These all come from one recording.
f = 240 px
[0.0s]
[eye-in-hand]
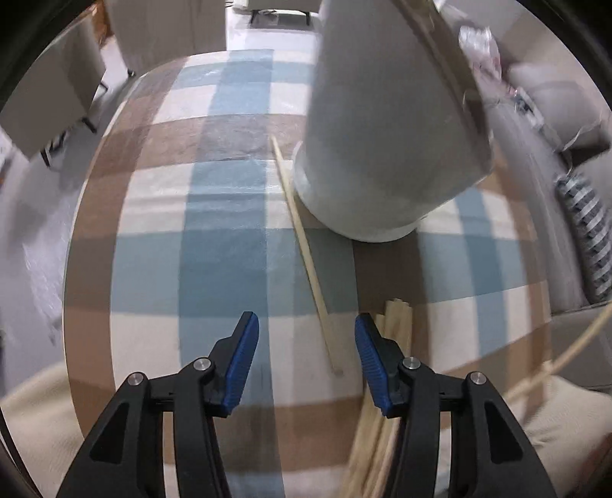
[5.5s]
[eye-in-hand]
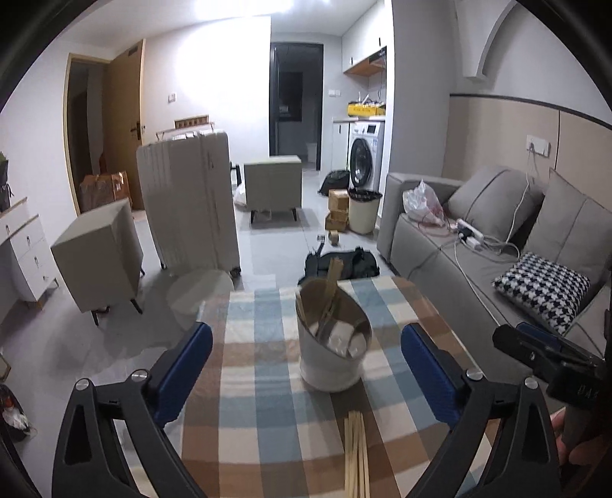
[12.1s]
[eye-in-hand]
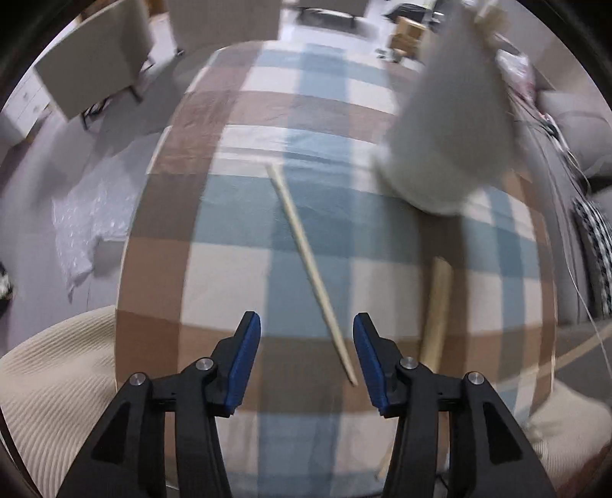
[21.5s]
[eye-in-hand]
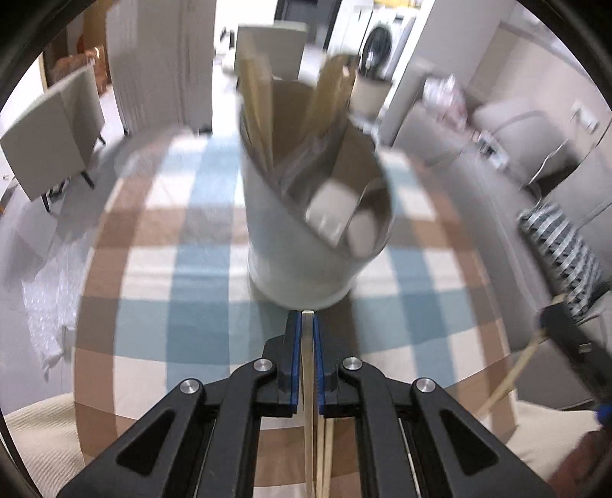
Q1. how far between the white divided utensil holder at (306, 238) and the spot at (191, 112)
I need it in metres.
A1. ~0.866 m.

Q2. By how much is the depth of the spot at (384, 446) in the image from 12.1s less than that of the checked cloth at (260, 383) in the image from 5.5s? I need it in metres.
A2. 0.225 m.

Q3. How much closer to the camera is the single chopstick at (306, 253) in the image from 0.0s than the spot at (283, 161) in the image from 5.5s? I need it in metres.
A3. 1.443 m.

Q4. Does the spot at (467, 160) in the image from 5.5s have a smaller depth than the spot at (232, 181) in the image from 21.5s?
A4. No.

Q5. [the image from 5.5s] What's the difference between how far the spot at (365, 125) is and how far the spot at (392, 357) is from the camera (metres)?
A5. ~1.286 m.

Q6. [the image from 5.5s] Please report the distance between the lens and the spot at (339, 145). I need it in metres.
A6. ~2.851 m.

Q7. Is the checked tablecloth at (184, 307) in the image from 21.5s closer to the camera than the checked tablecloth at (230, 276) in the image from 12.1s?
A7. No.

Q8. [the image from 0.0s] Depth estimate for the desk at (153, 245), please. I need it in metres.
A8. ~0.121 m.

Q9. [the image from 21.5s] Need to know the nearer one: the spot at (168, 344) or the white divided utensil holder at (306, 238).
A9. The white divided utensil holder at (306, 238).

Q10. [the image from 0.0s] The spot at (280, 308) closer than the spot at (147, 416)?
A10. No.

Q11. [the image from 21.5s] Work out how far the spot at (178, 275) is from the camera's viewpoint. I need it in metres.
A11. ~0.219 m.

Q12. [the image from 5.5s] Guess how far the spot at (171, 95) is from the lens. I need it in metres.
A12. ~1.873 m.

